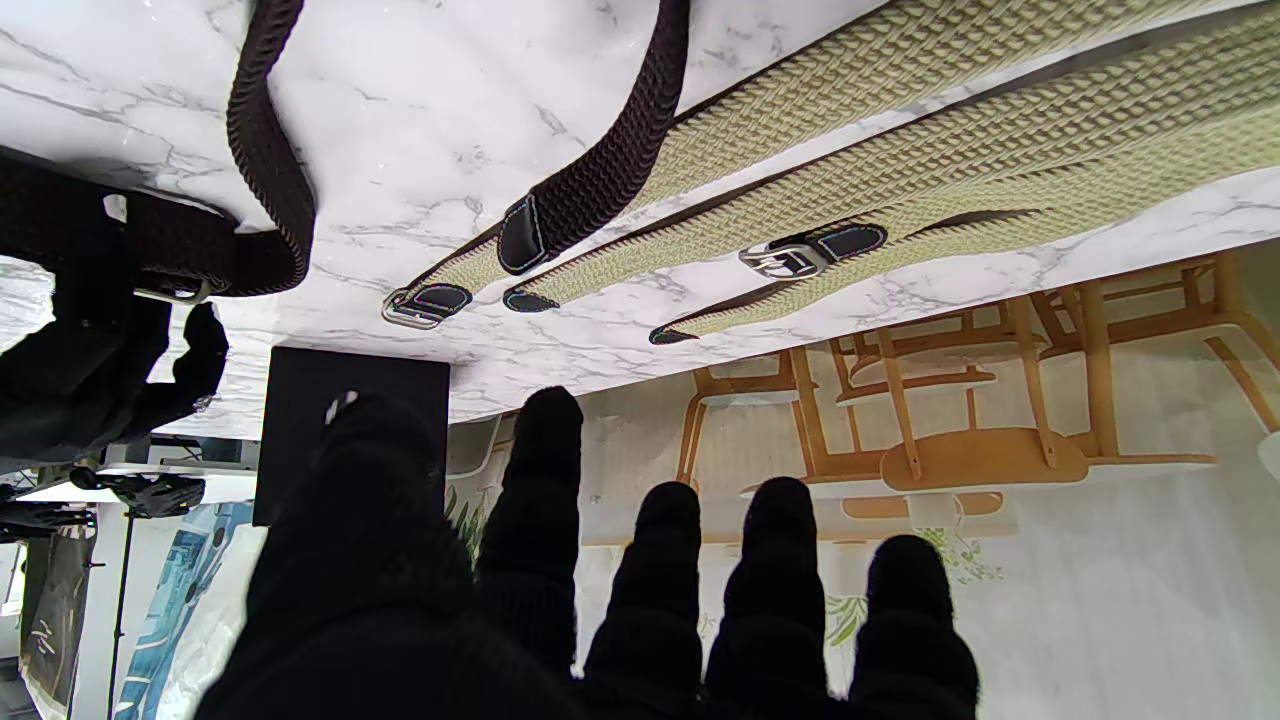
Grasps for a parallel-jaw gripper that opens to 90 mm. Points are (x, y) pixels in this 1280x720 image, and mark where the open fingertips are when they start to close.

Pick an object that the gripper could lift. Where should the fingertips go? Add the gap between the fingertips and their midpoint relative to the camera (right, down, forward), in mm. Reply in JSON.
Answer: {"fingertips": [[494, 194], [598, 237]], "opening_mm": 59, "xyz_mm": [-36, -77, 254]}

